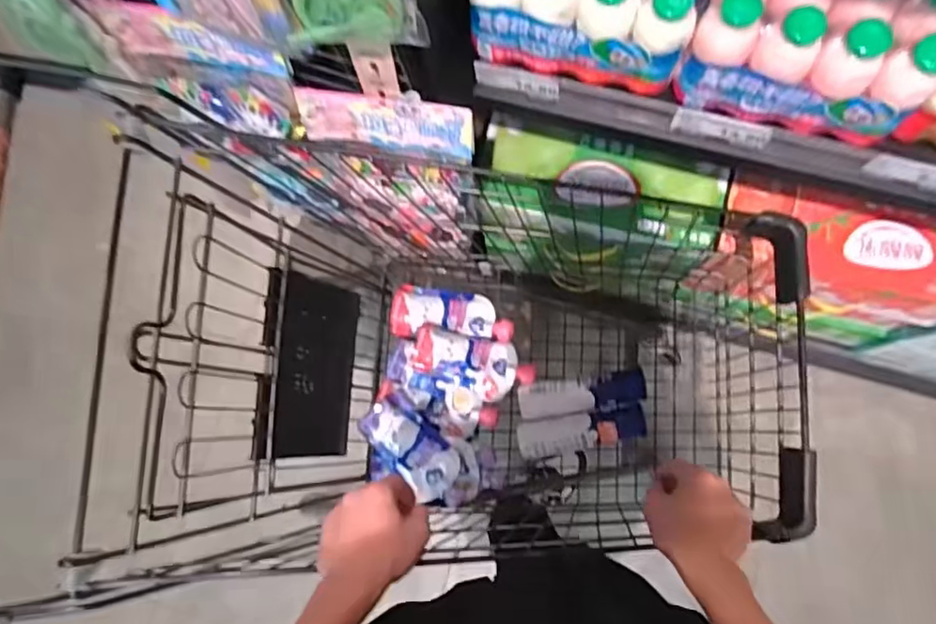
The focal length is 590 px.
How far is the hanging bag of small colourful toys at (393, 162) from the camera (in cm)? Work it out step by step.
Endpoints: (290, 157), (472, 157)
Real size ≈ 22.3 cm
Size in the image = 472 − 290 = 182 px
Depth = focal length × real size ÷ size in the image = 590 × 22.3 ÷ 182 = 72.3 cm
